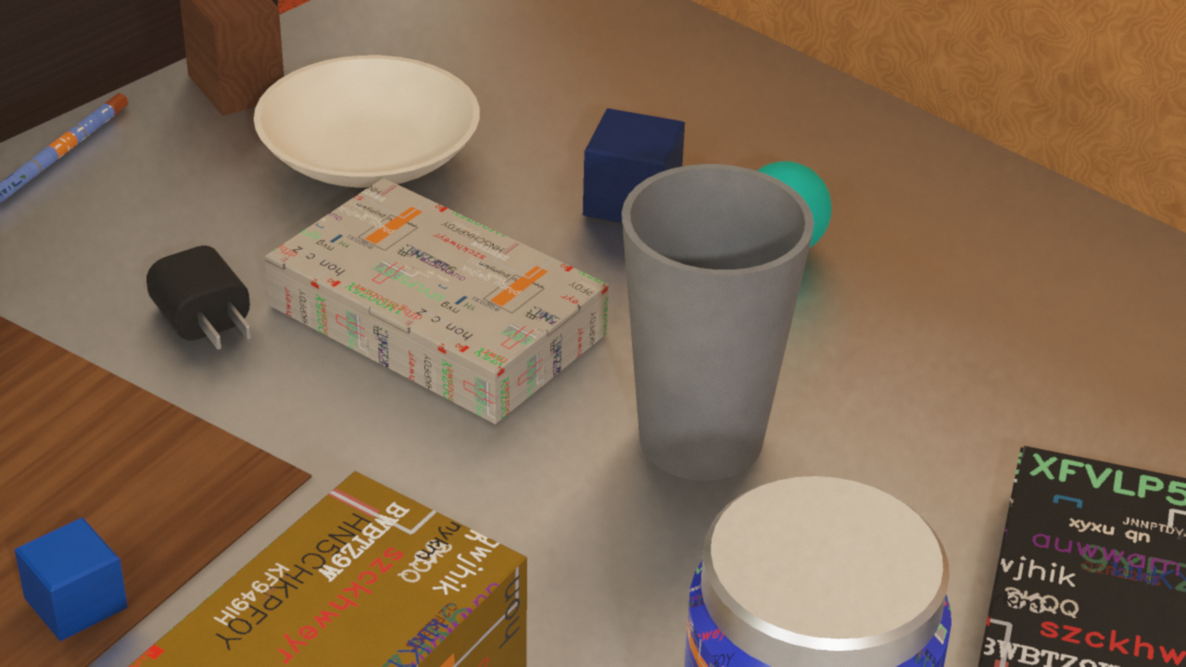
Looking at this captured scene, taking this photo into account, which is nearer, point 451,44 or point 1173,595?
point 1173,595

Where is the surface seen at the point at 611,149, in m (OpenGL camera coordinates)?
(0.008, 0.078, -0.899)

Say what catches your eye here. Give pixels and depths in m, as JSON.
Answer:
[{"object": "block", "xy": [71, 578], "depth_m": 0.704}, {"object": "charger", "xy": [199, 294], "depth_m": 0.834}]

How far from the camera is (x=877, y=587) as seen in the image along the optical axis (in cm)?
57.2

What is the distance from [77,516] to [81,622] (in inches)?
2.32

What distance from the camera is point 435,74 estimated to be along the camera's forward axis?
0.97 meters

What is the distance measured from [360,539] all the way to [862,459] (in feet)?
0.75

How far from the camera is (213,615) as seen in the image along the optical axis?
627 mm

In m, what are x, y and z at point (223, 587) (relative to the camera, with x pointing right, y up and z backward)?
(-0.111, -0.077, -0.636)

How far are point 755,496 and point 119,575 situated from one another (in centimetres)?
24.1

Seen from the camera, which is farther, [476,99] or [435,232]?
[476,99]

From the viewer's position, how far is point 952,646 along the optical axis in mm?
726

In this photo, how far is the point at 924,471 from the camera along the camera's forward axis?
2.611 feet

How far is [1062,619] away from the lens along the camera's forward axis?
0.70 metres

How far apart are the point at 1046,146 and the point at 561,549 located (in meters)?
0.34

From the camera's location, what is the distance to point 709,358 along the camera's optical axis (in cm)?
74.5

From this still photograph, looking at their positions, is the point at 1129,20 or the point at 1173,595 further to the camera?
the point at 1129,20

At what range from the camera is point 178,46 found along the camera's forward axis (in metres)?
1.32
